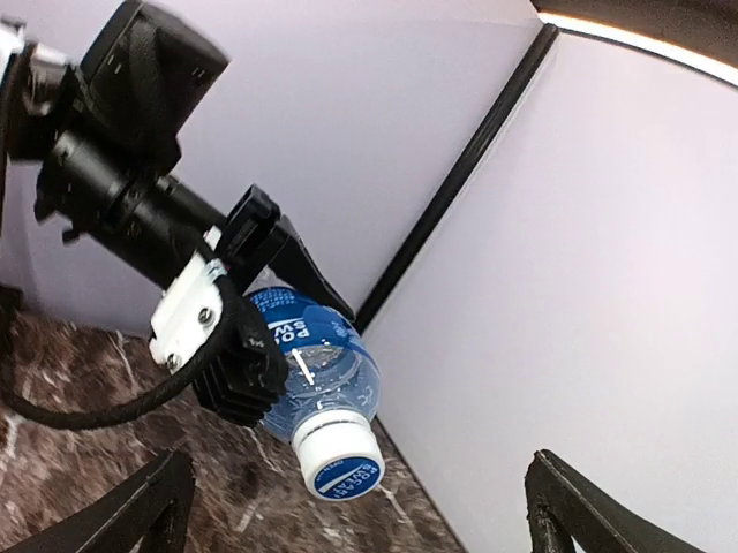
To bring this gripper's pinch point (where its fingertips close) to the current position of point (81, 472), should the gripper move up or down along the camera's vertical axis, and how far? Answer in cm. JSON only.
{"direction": "down", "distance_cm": 18.5}

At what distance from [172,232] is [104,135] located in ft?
0.21

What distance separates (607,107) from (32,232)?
1.02 metres

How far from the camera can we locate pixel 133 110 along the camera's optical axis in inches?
6.07

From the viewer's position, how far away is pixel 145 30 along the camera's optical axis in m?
0.14

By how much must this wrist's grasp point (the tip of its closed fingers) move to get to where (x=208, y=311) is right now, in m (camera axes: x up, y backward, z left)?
(0.039, -0.048, 0.057)

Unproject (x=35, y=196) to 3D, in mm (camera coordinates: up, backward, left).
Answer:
(122, -447, 485)

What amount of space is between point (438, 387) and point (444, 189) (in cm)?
41.7

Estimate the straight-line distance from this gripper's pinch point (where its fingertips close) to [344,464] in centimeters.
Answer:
3.7

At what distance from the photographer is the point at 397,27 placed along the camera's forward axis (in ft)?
1.87

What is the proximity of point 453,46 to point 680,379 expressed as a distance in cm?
68.5

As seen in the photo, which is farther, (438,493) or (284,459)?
(438,493)

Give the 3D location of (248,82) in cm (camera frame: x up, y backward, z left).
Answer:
(28.9, -52.1, 16.2)

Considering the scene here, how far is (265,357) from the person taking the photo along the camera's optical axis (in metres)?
0.14

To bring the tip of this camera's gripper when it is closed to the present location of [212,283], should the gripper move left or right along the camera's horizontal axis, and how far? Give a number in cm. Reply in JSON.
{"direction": "left", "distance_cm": 5.7}

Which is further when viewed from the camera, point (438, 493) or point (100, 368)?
point (438, 493)

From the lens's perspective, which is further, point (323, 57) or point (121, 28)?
point (323, 57)

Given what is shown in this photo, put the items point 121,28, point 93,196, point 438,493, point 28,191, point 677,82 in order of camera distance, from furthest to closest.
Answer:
point 438,493 → point 677,82 → point 28,191 → point 93,196 → point 121,28

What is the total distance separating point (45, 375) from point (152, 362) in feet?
0.62

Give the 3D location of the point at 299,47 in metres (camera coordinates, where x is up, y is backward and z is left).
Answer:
(0.348, -0.525, 0.089)

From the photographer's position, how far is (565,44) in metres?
0.68

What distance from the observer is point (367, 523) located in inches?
21.42

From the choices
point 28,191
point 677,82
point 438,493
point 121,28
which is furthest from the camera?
point 438,493

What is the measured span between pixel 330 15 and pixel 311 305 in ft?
1.73

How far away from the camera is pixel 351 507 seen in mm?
559

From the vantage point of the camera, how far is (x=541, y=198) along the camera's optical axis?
2.229ft

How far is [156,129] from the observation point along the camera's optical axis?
0.16 meters
